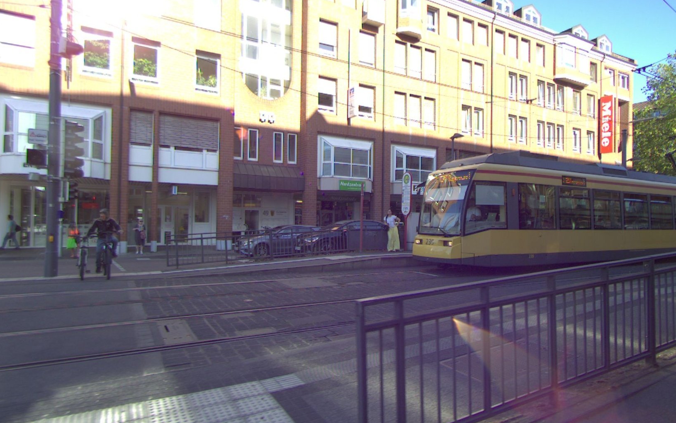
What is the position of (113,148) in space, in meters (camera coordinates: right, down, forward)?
(-10.34, -2.79, 19.11)

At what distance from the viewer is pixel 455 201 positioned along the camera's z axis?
1325 cm

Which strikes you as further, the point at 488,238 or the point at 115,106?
the point at 115,106

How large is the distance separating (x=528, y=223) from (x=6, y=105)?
2173 cm

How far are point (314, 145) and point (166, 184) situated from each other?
864cm

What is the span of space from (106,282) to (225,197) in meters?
12.5

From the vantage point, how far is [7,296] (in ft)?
24.9

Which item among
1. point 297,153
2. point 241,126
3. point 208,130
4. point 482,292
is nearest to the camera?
point 482,292

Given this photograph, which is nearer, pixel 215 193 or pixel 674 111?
pixel 215 193

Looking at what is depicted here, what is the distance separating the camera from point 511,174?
445 inches

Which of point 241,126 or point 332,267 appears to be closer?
point 332,267

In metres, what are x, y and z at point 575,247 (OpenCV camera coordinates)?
(7.39, 1.08, 12.53)

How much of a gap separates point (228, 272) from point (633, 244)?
13685 mm

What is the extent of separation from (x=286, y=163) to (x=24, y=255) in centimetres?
1295

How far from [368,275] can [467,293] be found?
10.2ft

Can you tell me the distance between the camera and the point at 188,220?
2422cm

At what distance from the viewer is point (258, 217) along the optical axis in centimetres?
2559

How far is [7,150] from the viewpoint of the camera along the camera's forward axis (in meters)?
17.0

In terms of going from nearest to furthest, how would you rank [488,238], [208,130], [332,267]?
[488,238] < [332,267] < [208,130]

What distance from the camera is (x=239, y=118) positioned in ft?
75.1

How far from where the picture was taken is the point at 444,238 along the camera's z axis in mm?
10930

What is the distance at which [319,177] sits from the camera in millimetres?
24024

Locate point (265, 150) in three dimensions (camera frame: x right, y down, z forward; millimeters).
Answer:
(-4141, -3371, 23556)
